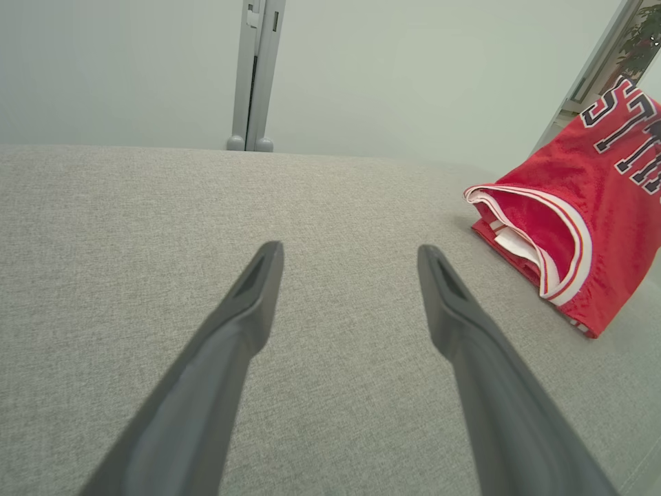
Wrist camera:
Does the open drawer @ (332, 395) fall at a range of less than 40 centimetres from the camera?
not found
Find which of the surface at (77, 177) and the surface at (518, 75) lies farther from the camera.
the surface at (518, 75)
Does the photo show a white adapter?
no
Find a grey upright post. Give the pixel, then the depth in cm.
(258, 75), 69.6 centimetres
